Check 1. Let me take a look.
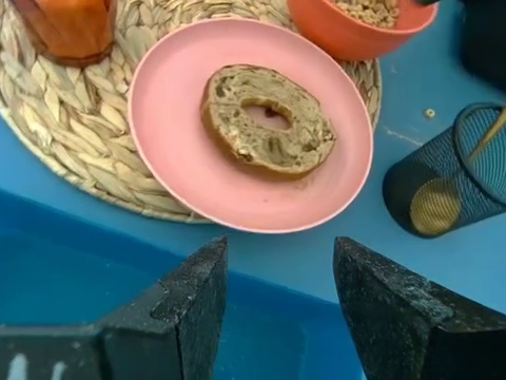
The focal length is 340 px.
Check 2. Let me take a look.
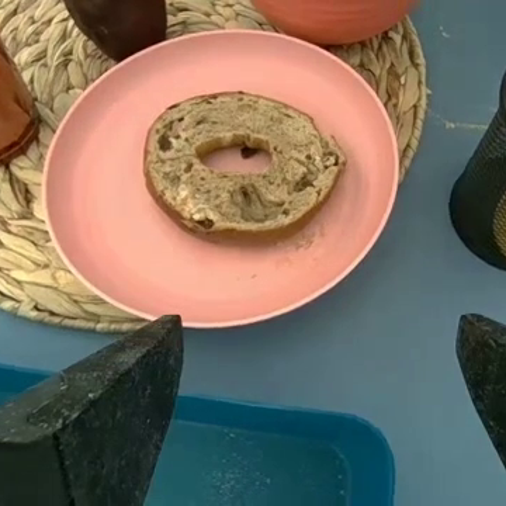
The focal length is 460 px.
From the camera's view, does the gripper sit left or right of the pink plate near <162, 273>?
right

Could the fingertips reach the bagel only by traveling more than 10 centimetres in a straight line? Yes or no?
yes

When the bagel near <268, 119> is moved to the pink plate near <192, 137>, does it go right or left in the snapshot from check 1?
left

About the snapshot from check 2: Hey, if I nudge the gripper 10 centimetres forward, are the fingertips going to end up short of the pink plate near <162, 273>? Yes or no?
yes

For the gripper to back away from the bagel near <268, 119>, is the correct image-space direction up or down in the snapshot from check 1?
down

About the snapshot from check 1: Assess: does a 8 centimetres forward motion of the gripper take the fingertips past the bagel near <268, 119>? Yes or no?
no

